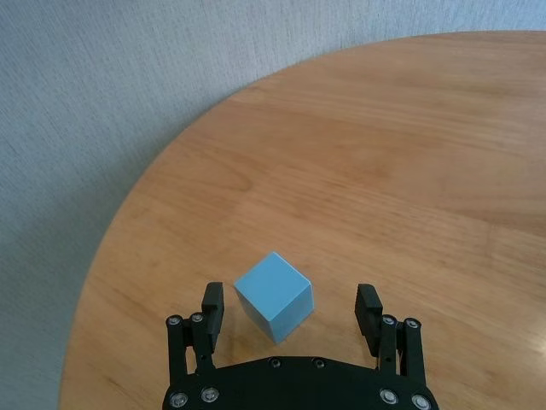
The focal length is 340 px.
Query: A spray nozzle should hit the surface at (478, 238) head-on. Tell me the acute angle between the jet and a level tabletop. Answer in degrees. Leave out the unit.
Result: 90
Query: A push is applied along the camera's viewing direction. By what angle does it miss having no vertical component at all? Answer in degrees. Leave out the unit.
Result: 46
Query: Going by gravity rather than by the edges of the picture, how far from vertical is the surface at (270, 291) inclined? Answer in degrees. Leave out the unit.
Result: 89
